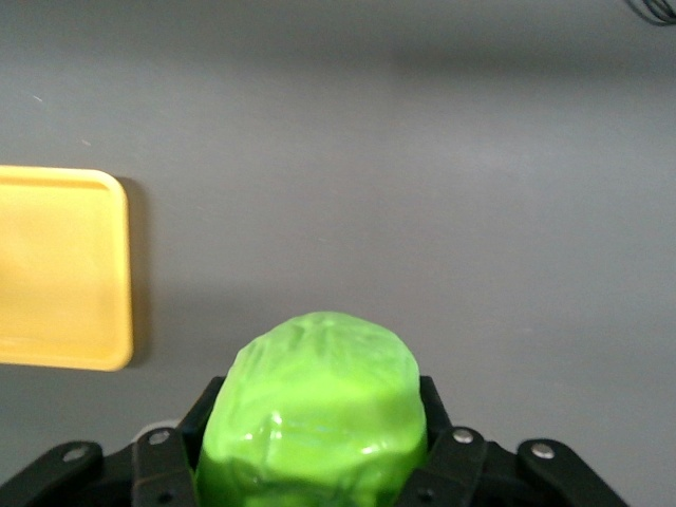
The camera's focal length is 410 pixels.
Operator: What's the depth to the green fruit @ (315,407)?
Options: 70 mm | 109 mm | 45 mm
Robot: 109 mm
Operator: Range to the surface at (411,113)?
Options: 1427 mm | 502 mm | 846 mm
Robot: 502 mm
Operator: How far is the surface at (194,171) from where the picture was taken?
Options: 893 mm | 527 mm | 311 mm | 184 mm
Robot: 527 mm
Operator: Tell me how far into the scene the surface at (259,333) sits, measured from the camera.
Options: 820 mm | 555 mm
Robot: 555 mm
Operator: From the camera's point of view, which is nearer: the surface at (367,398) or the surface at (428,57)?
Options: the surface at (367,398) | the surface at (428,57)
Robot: the surface at (367,398)
